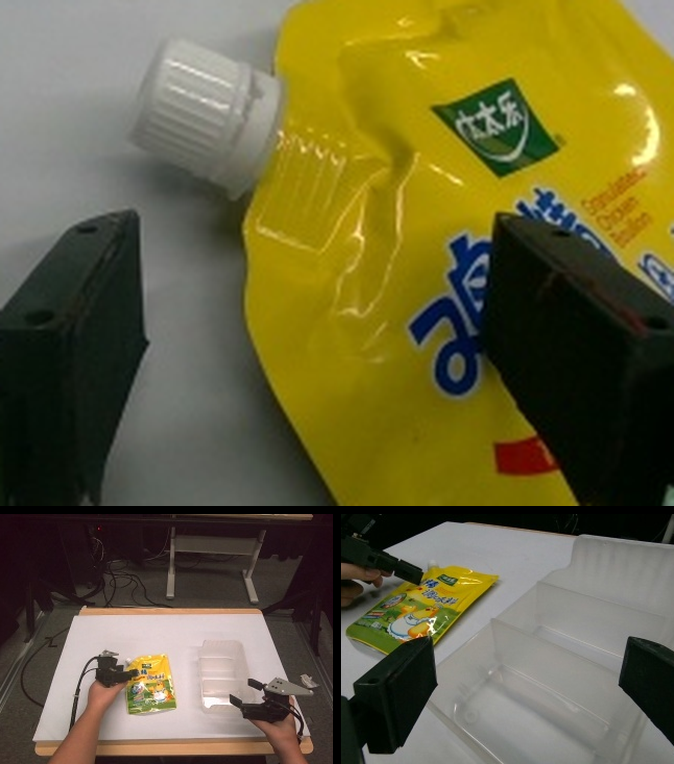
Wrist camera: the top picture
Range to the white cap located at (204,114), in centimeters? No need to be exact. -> approx. 10 centimeters
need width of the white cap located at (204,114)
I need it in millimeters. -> approx. 23 millimeters
